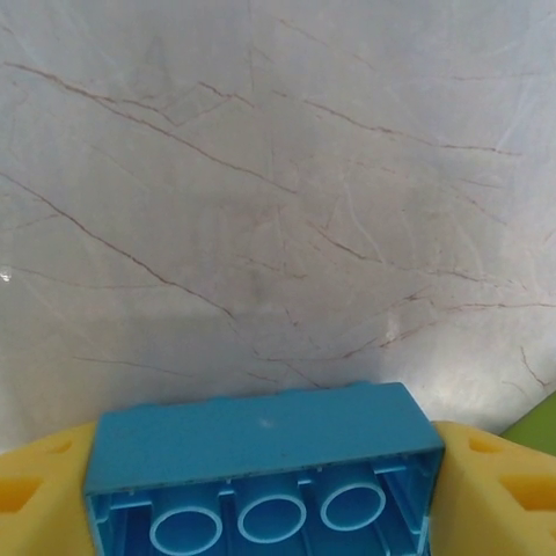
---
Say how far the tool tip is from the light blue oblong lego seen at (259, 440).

0.5 inches.

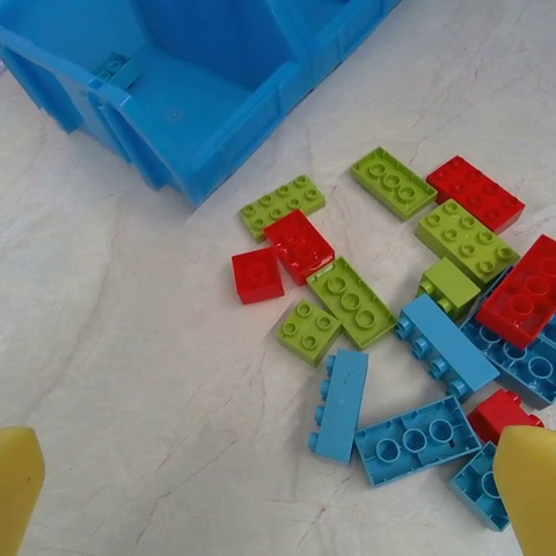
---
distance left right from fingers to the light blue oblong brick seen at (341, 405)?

Right: 1.7 inches.

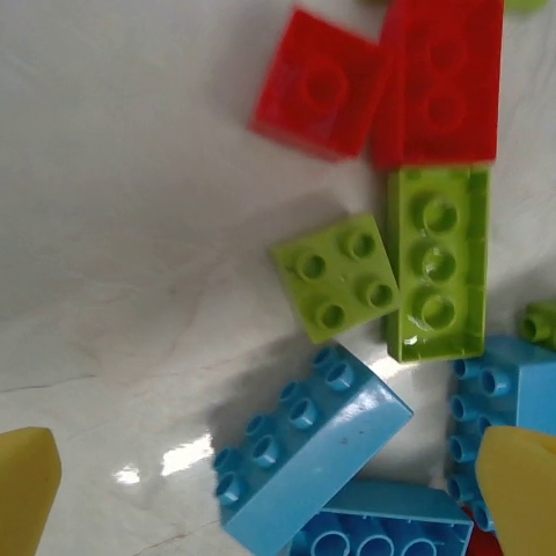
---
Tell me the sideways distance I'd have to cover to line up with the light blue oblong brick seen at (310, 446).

Right: 0.5 inches.

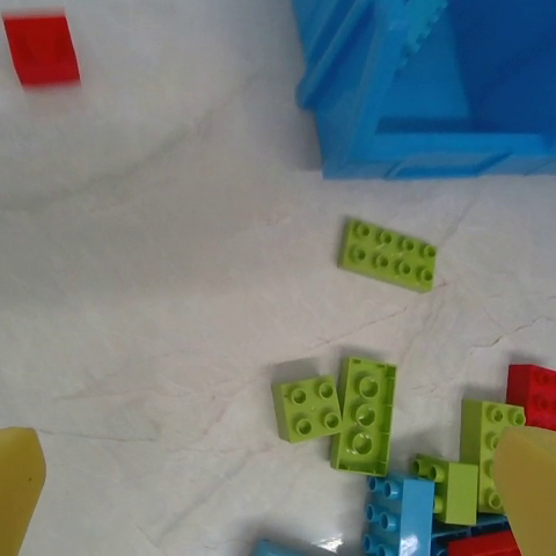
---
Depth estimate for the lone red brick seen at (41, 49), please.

9.5 inches.

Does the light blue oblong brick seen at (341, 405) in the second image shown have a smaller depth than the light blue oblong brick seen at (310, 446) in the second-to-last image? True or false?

False.

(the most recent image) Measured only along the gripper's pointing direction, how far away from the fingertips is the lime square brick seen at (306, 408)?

4.8 inches.

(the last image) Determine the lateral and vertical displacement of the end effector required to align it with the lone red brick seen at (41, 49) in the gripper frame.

Left: 4.7 inches / up: 3.1 inches.

